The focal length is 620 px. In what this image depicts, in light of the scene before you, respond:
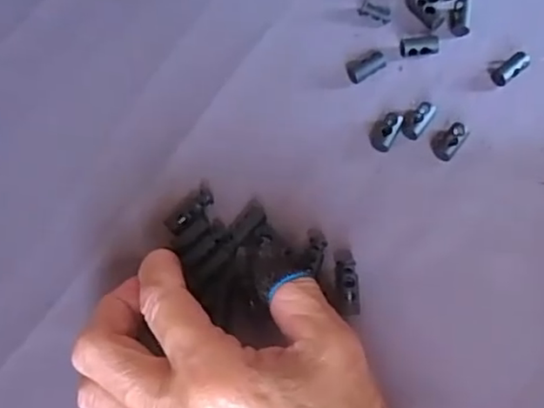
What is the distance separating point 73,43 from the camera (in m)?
0.336

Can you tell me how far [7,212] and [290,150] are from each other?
0.463 feet

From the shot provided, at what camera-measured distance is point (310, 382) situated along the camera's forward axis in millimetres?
217

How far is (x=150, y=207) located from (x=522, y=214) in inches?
6.87

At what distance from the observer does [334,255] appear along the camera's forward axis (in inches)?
11.20

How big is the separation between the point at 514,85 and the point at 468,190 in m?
0.064

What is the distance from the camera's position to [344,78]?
1.060ft

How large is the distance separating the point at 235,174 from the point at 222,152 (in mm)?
13

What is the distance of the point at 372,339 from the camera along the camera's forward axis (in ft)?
0.891

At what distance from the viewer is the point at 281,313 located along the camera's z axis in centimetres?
24.2

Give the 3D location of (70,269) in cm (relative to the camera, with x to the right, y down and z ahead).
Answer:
(-9.5, 3.1, 28.9)

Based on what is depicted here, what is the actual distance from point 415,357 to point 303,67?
0.155 m

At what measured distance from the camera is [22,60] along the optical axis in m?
0.330

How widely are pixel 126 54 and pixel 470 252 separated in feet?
0.659

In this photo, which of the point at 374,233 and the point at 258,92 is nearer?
the point at 374,233

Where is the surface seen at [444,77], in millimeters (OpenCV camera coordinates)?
(87, -64, 322)

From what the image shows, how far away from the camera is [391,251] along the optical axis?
0.943ft

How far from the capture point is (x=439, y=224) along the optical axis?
0.956ft

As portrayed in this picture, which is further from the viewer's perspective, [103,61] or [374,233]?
[103,61]

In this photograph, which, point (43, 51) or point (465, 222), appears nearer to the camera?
point (465, 222)

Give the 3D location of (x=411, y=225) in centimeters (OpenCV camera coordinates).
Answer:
(6.4, 1.0, 29.1)
